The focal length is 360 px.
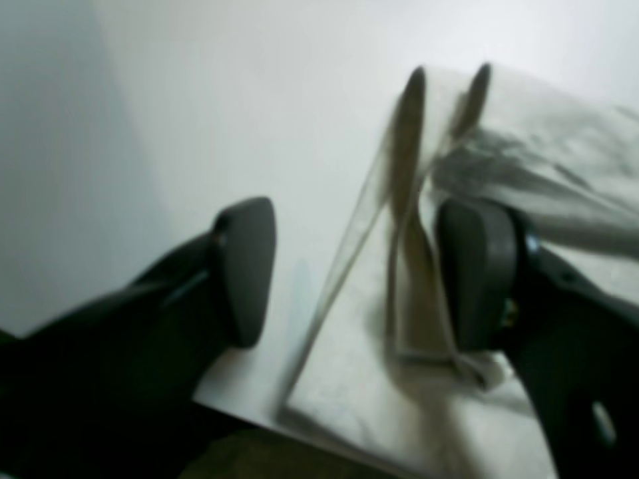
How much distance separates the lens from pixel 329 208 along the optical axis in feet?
0.46

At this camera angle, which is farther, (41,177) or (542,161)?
(41,177)

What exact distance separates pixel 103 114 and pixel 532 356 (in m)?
0.17

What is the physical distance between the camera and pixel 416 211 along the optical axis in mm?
115

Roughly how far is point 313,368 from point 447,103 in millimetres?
103

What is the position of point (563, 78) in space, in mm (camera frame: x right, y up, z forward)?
(89, 59, 122)

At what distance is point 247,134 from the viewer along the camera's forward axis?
14.3 centimetres

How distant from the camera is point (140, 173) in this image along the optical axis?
0.494ft

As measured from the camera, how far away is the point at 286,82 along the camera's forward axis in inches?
5.53

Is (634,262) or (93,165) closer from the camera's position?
(634,262)

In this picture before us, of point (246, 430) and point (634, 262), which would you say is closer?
point (634, 262)

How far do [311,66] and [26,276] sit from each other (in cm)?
14.1

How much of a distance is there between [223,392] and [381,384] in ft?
0.21

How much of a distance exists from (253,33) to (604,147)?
13.1 centimetres

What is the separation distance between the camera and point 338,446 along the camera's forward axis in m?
0.13

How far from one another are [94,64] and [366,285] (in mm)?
137

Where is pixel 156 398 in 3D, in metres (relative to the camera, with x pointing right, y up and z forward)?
(-0.031, -0.030, 0.073)

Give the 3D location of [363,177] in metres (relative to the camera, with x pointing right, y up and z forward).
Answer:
(0.017, 0.023, 0.136)

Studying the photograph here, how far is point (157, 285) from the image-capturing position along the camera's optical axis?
0.247 ft

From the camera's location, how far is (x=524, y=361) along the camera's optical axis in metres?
0.08

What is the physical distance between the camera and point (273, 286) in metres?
0.14
